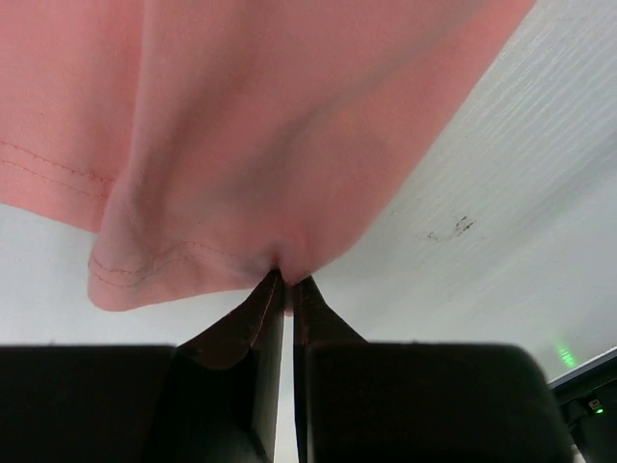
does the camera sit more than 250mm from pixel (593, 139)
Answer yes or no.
No

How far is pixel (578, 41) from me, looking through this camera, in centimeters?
Looks like 9.8cm.

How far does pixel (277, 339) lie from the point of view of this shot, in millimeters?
Roughly 119mm from the viewpoint.

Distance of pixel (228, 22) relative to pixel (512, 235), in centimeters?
Roughly 12.3cm.

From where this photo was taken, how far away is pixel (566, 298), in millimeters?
Somewhere near 171mm.

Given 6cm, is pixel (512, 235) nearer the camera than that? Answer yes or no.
No

